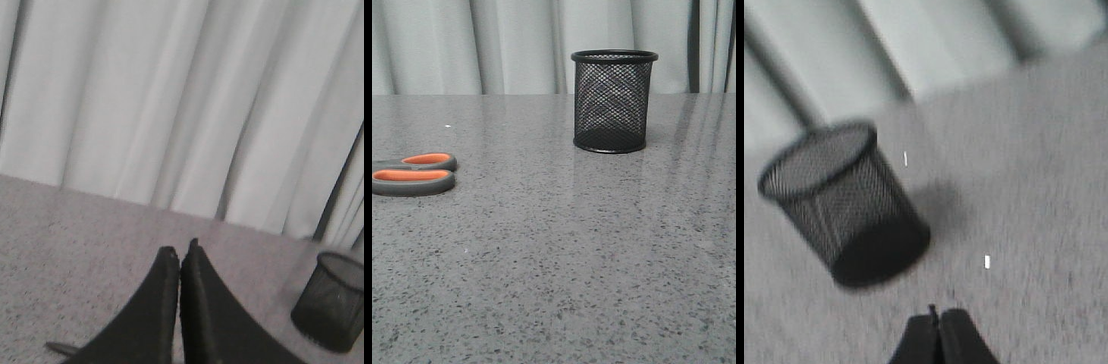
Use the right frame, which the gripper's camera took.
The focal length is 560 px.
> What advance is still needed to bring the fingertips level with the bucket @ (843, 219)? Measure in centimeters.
That'd be 24.0 centimeters.
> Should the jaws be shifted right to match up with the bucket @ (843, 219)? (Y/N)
N
